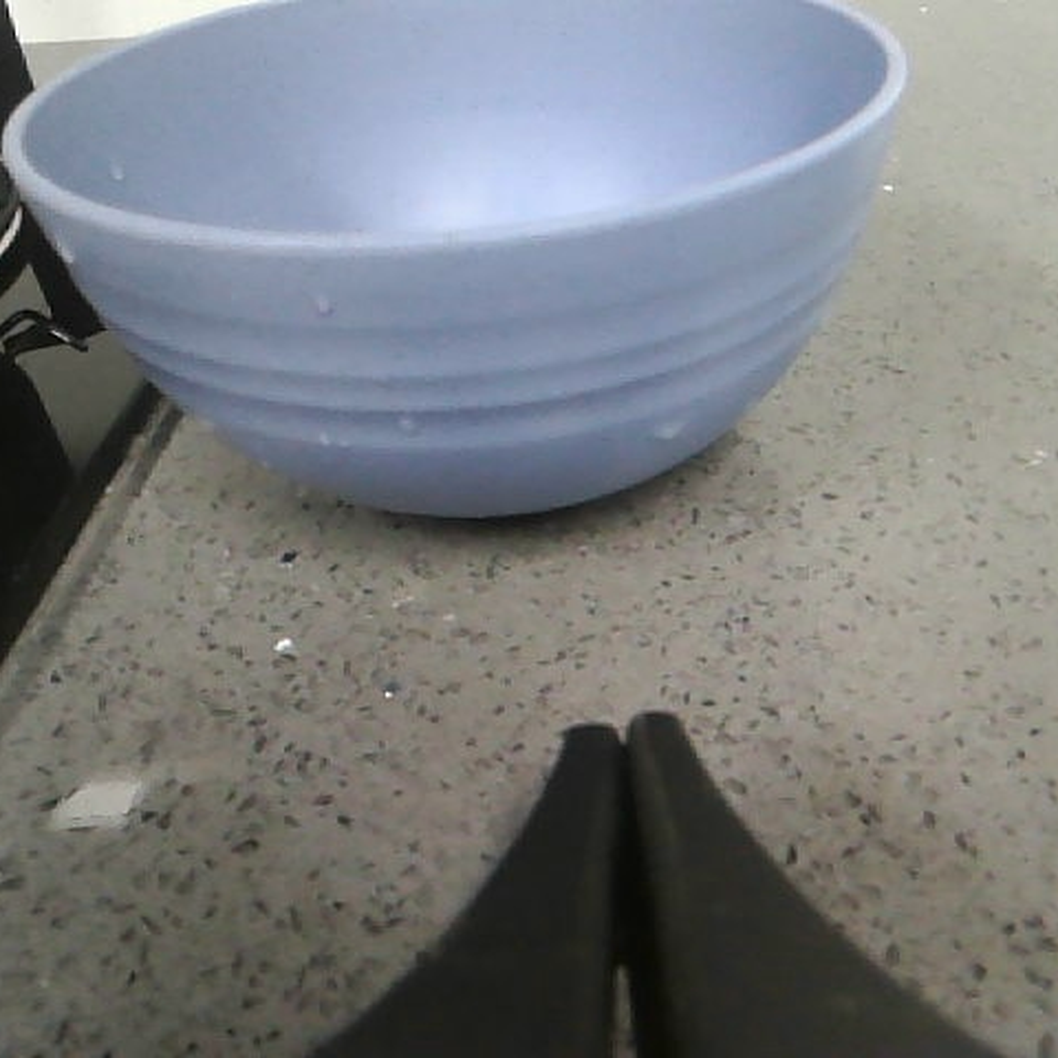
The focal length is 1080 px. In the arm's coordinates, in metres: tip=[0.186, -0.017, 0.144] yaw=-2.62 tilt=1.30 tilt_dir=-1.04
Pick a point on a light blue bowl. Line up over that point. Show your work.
Light blue bowl: at (468, 245)
Spot straight below the gripper: (648, 959)
Error right in the picture ≈ -0.016 m
Error up in the picture ≈ 0.047 m
Picture right, in the arm's axes = (cos(yaw), sin(yaw)) = (cos(-2.62), sin(-2.62)) = (-0.867, -0.498)
Picture up, in the arm's axes = (-sin(yaw), cos(yaw)) = (0.498, -0.867)
Move = error right × picture right + error up × picture up = -0.016 × (-0.867, -0.498) + 0.047 × (0.498, -0.867) = (0.037, -0.033) m
Target = tip + move = (0.186, -0.017) + (0.037, -0.033) = (0.223, -0.050) m
Distance to move = √(0.037² + (-0.033)²) = 0.050 m
Already lined up (within 0.02 m)? 0.050 ≥ 0.02, so no
